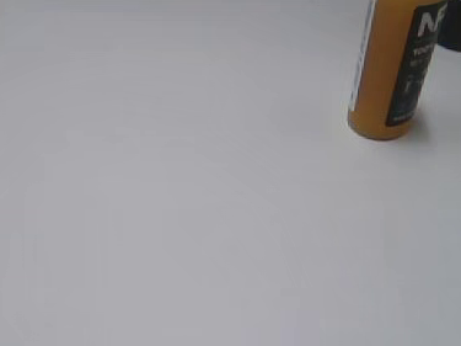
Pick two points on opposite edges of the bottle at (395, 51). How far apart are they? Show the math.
True size ~ 4.6 cm
Edge pixels: (361, 44), (429, 59)
Size in the image = sqrt((429 - 361)**2 + (59 - 44)**2) = 70 px
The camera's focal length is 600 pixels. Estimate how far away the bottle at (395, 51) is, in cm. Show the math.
Distance = focal length * true size / size in the image = 600 * 4.6 / 70 = 39.4 cm
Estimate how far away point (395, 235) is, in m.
0.398
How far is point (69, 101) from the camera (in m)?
0.514
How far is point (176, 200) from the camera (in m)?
0.431
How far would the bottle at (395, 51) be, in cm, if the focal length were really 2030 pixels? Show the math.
Distance = focal length * true size / size in the image = 2030 * 4.6 / 70 = 133.4 cm
